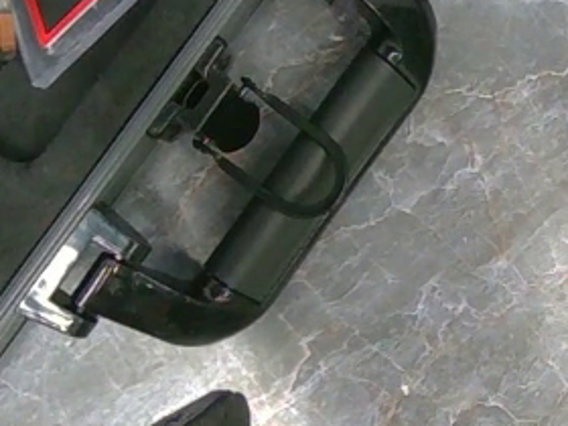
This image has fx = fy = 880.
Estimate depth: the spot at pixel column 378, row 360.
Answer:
Depth: 31.3 centimeters.
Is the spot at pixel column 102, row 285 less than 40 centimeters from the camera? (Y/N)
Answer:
Y.
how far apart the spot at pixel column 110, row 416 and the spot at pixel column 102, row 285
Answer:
Approximately 6.7 centimeters.
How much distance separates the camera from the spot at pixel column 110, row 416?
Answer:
Maybe 31.7 centimeters.
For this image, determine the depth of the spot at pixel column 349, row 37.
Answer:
Looks like 31.1 centimeters.
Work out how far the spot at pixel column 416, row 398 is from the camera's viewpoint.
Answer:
I'd estimate 31.2 centimeters.
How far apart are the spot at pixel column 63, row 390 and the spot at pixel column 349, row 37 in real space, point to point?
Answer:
15.3 centimeters or so.
